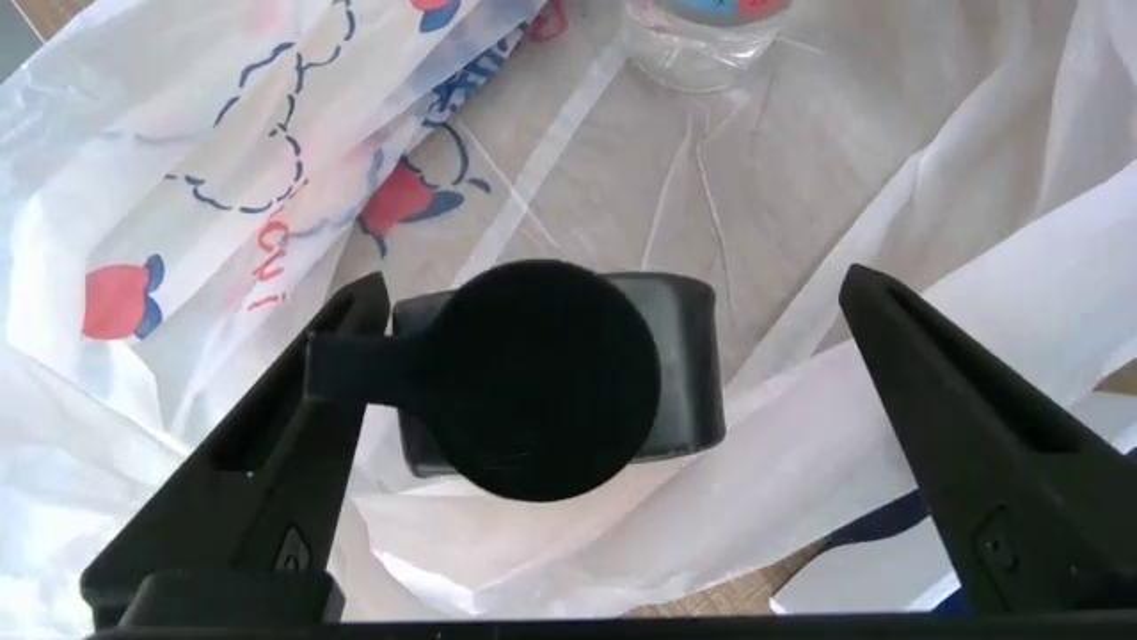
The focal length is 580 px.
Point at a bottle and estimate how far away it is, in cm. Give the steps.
Location: (697, 41)
Endpoints: (628, 46), (768, 46)
Span in pixels = 768 - 628 = 140 px
Physical span ≈ 4.8 cm
Depth = focal length · physical span / span in pixels = 580 · 4.8 / 140 = 19.9 cm
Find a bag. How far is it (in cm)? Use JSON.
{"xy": [914, 148], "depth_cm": 19.9}
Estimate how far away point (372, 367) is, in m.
0.074
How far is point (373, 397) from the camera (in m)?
0.074
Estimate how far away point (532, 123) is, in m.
0.223
